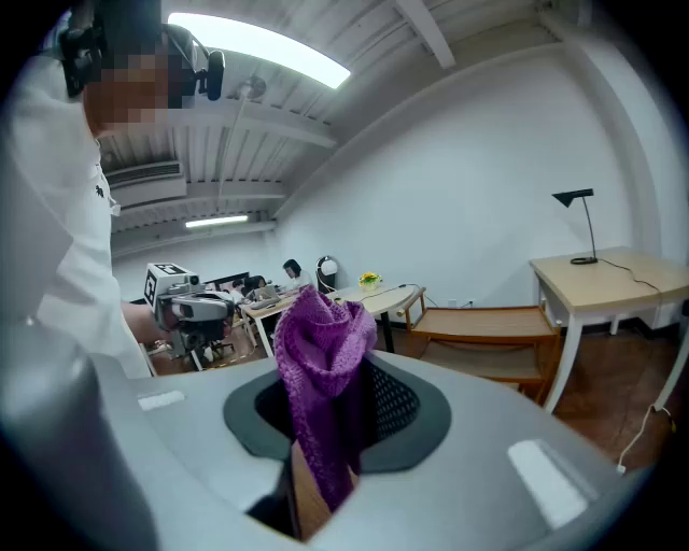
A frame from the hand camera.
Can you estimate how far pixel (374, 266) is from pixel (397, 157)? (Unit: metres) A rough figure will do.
1.30 m
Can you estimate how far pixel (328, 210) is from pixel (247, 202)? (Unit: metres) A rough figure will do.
2.39 m
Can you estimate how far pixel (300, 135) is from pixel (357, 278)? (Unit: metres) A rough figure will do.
1.98 m
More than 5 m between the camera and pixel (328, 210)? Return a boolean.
false
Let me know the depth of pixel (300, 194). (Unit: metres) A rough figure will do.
2.86 m
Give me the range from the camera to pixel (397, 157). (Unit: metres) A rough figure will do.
1.46 m
